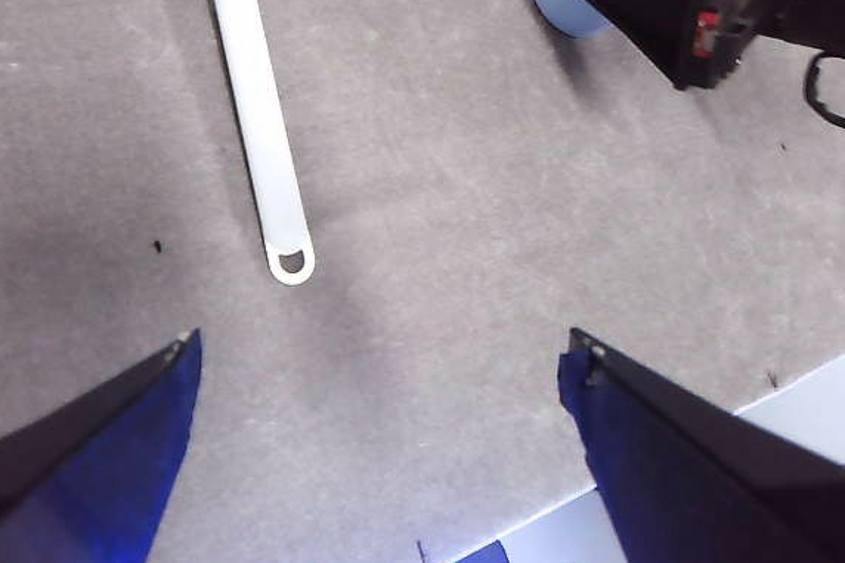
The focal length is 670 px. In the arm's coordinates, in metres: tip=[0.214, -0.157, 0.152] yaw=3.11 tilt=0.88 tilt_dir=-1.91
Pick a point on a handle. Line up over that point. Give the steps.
Handle: pixel (285, 231)
Where the gripper would land: (254, 450)
Offset right in the image ≈ 0.003 m
Offset up in the image ≈ 0.086 m
Image right, in the arm's axes = (cos(yaw), sin(yaw)) = (cos(3.11), sin(3.11)) = (-1.000, 0.032)
Image up, in the arm's axes = (-sin(yaw), cos(yaw)) = (-0.032, -1.000)
Move = offset right × image right + offset up × image up = 0.003 × (-1.000, 0.032) + 0.086 × (-0.032, -1.000) = (-0.006, -0.086) m
Goal = tip + move = (0.214, -0.157) + (-0.006, -0.086) = (0.208, -0.243) m
Length of the move = √((-0.006)² + (-0.086)²) = 0.086 m
Lined up before the move (within 0.02 m)? 0.086 ≥ 0.02, so no
